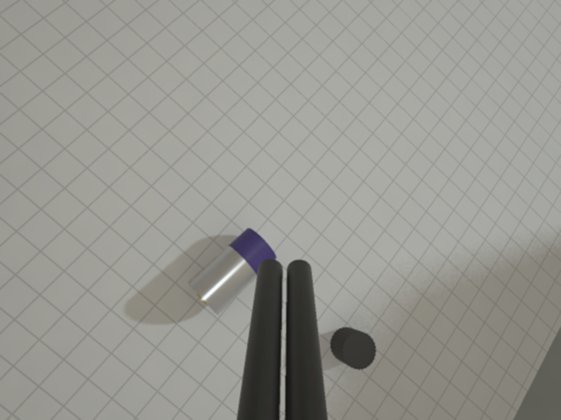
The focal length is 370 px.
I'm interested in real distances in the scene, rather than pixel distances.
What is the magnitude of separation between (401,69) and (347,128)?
0.296 ft

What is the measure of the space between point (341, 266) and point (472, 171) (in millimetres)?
173

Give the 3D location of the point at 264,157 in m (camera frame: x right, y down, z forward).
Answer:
(-0.014, -0.045, 0.320)

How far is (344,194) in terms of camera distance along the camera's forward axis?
33.3 cm

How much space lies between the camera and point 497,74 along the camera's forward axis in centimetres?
40.0

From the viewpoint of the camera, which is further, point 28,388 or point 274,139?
point 274,139

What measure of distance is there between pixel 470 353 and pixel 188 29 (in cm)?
38.4

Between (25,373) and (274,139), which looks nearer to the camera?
(25,373)

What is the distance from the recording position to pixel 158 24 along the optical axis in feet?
1.04

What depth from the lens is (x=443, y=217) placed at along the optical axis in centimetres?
35.5

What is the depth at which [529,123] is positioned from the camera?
0.40 m

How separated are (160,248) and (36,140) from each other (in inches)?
4.81

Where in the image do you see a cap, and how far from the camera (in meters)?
[353,347], 0.285 meters

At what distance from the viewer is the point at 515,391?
0.34 metres

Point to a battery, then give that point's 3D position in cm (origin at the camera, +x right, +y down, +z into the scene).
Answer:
(231, 270), at (-3.5, 4.4, 26.5)

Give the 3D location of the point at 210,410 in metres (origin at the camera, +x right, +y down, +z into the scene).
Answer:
(-0.052, 0.151, 0.277)

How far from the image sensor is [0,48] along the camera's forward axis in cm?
28.2

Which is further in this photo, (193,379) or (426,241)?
(426,241)

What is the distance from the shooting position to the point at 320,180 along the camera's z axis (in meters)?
0.33
